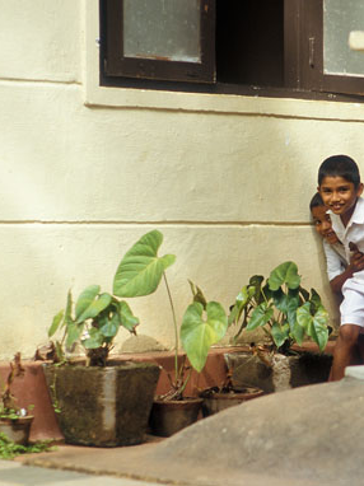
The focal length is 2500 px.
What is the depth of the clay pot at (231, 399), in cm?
1327.3
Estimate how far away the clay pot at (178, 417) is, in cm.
1306.2
